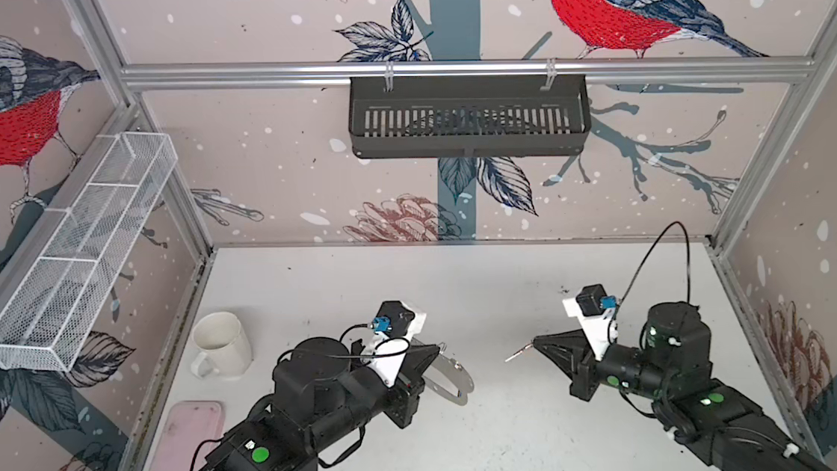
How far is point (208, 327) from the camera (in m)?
0.98
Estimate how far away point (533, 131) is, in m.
1.09
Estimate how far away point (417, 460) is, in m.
0.91
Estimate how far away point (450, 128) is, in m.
1.09
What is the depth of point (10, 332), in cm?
68.2
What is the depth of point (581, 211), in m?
1.25
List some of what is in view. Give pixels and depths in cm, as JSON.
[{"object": "white ceramic mug", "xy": [223, 345], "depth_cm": 94.0}, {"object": "white wire mesh basket", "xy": [88, 238], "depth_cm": 82.9}]
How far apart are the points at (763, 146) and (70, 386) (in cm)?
132.2
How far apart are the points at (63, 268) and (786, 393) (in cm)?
125.9
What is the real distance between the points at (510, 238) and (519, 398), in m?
0.43
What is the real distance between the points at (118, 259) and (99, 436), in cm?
33.1
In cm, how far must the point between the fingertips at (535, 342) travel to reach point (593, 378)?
10.4
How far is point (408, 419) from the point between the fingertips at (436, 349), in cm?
10.6
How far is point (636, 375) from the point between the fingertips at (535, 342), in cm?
14.9
